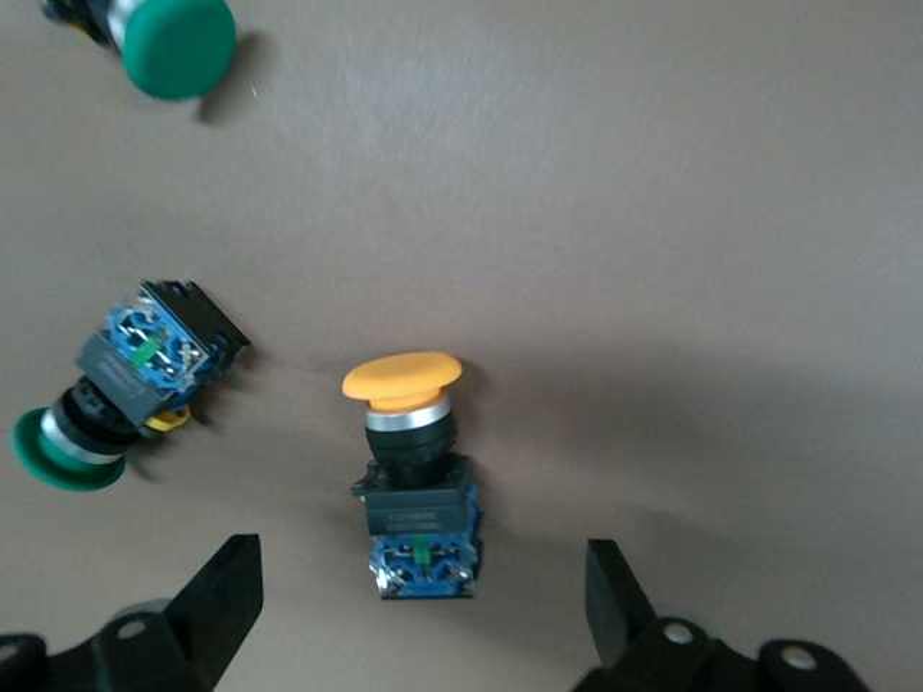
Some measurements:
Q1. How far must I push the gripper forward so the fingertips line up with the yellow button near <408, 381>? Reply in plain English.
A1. The approach depth from the fingertips to the yellow button near <408, 381> is about 1.2 cm.

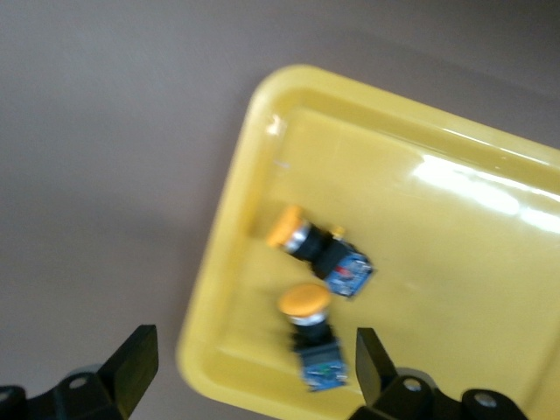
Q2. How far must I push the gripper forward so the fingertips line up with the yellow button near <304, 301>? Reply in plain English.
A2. The approach depth from the fingertips to the yellow button near <304, 301> is about 9.9 cm.

